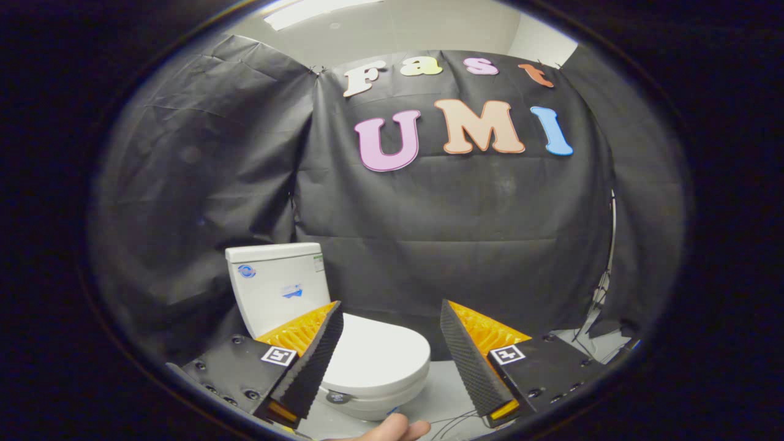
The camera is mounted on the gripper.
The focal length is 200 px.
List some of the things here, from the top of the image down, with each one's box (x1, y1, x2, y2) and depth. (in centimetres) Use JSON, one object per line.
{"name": "brown letter M", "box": [434, 99, 525, 154], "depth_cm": 61.9}
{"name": "purple letter U", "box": [355, 110, 421, 172], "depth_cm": 79.4}

